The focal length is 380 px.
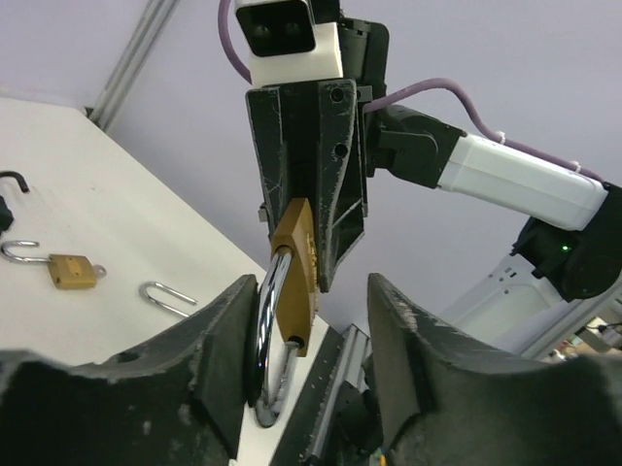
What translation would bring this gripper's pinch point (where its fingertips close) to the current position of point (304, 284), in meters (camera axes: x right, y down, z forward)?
(-0.003, 0.005, 0.027)

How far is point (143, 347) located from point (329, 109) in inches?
6.94

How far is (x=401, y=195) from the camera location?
75.8cm

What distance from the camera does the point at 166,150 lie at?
0.851 meters

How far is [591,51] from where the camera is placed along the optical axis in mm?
643

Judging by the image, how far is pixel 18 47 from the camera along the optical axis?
24.44 inches

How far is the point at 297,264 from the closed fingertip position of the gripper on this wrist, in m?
0.025

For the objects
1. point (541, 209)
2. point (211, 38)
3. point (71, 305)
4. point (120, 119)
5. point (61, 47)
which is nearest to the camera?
point (541, 209)

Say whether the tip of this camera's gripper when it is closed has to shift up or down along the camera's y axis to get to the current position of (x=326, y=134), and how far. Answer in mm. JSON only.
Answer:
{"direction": "up", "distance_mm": 76}

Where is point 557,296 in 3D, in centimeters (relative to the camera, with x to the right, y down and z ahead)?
(26.6, 7.1, 41.6)

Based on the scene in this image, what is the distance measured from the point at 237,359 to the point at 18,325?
366 millimetres

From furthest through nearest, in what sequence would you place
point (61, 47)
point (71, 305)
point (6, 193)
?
point (61, 47) > point (6, 193) > point (71, 305)

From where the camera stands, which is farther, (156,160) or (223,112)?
(156,160)

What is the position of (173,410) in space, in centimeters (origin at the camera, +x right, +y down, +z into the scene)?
(-2.3, 2.9, 6.0)

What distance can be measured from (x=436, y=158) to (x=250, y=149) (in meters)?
0.547

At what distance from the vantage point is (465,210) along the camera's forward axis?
2.424 ft

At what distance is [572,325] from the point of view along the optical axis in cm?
73.0

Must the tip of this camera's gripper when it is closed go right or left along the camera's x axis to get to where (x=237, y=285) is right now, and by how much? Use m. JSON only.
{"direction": "left", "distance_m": 0.024}

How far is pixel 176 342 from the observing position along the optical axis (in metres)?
0.083

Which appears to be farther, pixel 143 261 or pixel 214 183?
pixel 214 183

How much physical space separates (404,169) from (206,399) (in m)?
0.290

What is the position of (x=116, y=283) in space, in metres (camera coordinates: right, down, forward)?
(-0.257, 0.066, 0.482)

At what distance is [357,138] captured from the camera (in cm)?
23.9

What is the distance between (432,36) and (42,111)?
2.401 ft

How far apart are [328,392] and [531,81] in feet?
2.115

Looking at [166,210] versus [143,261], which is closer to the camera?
[143,261]

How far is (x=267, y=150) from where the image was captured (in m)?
0.227
